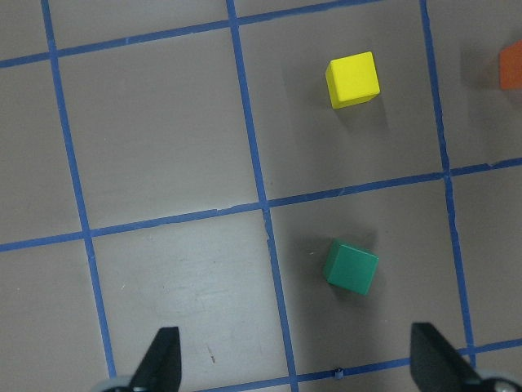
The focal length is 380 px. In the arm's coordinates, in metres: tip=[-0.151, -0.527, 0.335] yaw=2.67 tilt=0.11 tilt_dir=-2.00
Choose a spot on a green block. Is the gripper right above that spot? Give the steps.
Green block: at (351, 267)
Where the gripper would land: (276, 241)
Offset right in the image ≈ 0.087 m
Offset up in the image ≈ -0.027 m
Image right, in the arm's axes = (cos(yaw), sin(yaw)) = (cos(2.67), sin(2.67)) = (-0.891, 0.454)
Image up, in the arm's axes = (-sin(yaw), cos(yaw)) = (-0.454, -0.891)
Move = offset right × image right + offset up × image up = 0.087 × (-0.891, 0.454) + (-0.027) × (-0.454, -0.891) = (-0.065, 0.064) m
Goal = tip + move = (-0.151, -0.527) + (-0.065, 0.064) = (-0.216, -0.463) m
Length of the move = √((-0.065)² + 0.064²) = 0.091 m
Lined up (within 0.02 m)? 0.091 ≥ 0.02, so no
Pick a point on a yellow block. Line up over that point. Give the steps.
Yellow block: at (352, 81)
Where the gripper would land: (276, 241)
Offset right in the image ≈ 0.091 m
Offset up in the image ≈ 0.191 m
Image right, in the arm's axes = (cos(yaw), sin(yaw)) = (cos(2.67), sin(2.67)) = (-0.891, 0.454)
Image up, in the arm's axes = (-sin(yaw), cos(yaw)) = (-0.454, -0.891)
Move = offset right × image right + offset up × image up = 0.091 × (-0.891, 0.454) + 0.191 × (-0.454, -0.891) = (-0.168, -0.129) m
Goal = tip + move = (-0.151, -0.527) + (-0.168, -0.129) = (-0.319, -0.656) m
Length of the move = √((-0.168)² + (-0.129)²) = 0.212 m
Lined up before moving (within 0.02 m)? 0.212 ≥ 0.02, so no
